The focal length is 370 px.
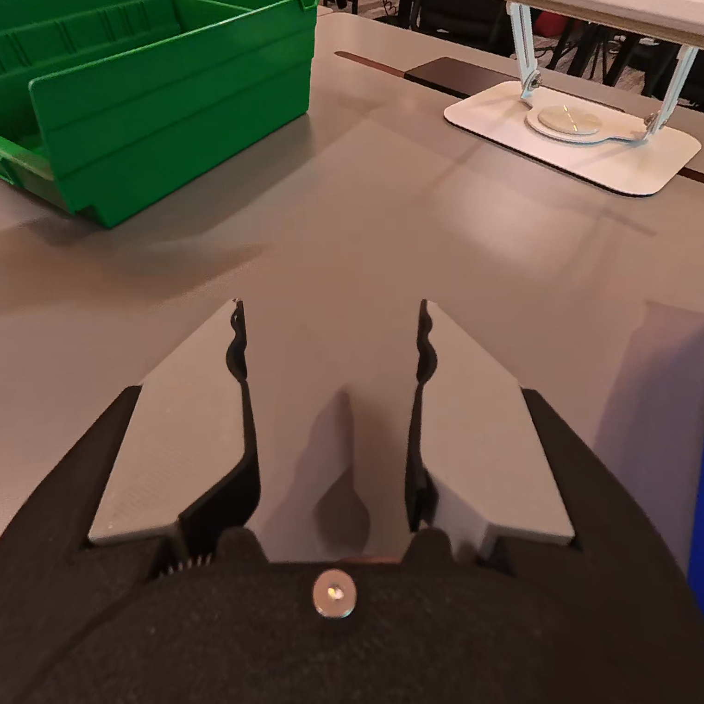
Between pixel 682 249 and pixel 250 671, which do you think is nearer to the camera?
pixel 250 671

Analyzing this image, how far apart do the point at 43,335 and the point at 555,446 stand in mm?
265

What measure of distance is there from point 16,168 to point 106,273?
91mm

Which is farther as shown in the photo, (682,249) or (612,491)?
(682,249)

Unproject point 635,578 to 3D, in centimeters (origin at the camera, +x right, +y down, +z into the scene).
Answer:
(4.2, 3.3, 5.9)

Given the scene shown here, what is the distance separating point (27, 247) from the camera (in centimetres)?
25.6

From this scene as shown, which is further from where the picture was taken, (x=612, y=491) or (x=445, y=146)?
(x=445, y=146)

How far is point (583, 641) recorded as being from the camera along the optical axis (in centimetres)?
4.9

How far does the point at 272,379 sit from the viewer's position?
8.16 inches

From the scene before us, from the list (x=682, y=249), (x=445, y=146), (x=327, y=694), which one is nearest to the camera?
(x=327, y=694)

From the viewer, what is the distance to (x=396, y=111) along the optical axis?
0.416 m

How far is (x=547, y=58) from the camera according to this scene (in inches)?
106.58

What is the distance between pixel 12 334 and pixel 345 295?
0.203 meters

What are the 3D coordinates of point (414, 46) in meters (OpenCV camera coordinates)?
(0.094, -0.471, 0.559)

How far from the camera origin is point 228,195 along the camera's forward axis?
1.006 feet

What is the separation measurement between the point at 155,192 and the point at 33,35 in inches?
8.26

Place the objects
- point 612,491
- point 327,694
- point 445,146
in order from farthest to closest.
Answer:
point 445,146
point 612,491
point 327,694

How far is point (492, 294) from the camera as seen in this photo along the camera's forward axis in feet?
0.838

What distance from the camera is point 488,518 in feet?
0.214

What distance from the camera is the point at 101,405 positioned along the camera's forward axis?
19.1 centimetres

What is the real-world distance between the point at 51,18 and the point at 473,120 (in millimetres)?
423

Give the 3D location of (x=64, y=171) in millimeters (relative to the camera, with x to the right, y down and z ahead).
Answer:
(-180, -113, 219)

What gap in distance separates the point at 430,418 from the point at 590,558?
0.035 m
